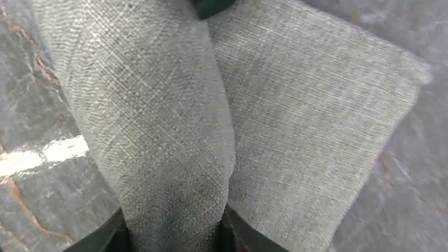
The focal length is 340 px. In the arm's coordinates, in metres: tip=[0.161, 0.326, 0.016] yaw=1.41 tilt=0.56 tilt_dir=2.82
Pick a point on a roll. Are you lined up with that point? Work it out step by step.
Roll: at (156, 125)
Going straight down, the gripper lands at: (176, 207)
Gap right in the picture ≈ -0.008 m
Gap up in the picture ≈ 0.043 m
Picture right, in the arm's axes = (cos(yaw), sin(yaw)) = (cos(1.41), sin(1.41)) = (0.160, 0.987)
Picture up, in the arm's axes = (-sin(yaw), cos(yaw)) = (-0.987, 0.160)
Move = gap right · picture right + gap up · picture up = -0.008 · (0.160, 0.987) + 0.043 · (-0.987, 0.160) = (-0.044, -0.001) m
Goal = tip + move = (0.161, 0.326) + (-0.044, -0.001) = (0.117, 0.325) m
Distance to move = √((-0.044)² + (-0.001)²) = 0.044 m
Lined up (within 0.02 m)? 0.044 ≥ 0.02, so no
